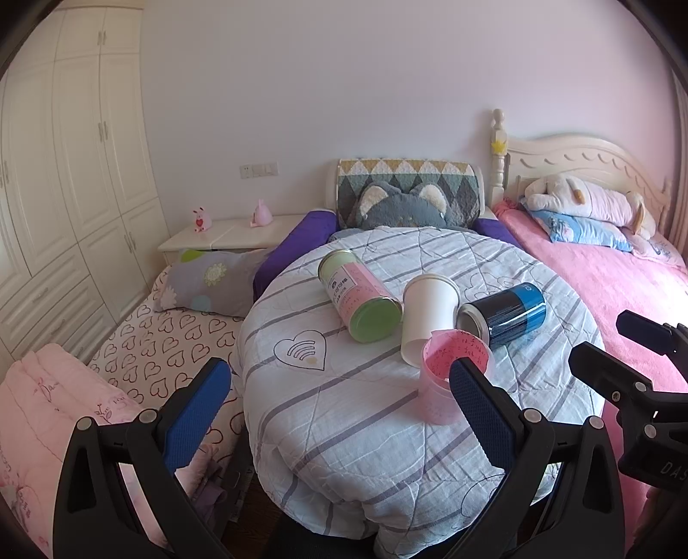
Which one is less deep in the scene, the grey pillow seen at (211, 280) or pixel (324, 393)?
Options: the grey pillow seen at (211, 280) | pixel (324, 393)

pixel (324, 393)

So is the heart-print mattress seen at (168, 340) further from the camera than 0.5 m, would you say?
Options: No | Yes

Yes

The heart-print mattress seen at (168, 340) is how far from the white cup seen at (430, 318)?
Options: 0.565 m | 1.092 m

1.092 m

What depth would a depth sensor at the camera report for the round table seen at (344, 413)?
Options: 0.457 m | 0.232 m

0.232 m

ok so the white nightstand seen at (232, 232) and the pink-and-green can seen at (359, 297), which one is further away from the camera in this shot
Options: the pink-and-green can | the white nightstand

the white nightstand

